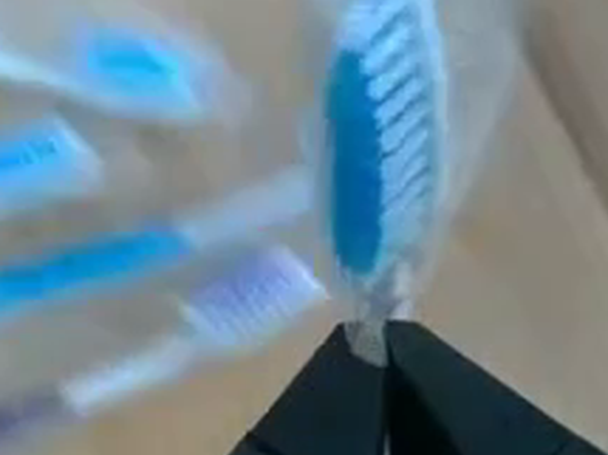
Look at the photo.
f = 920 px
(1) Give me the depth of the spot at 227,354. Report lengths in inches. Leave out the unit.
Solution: 8.7
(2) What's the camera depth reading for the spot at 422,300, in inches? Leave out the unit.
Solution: 8.7
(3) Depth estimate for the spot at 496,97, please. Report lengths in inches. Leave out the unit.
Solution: 9.1
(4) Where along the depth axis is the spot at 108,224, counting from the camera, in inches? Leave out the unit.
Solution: 9.0
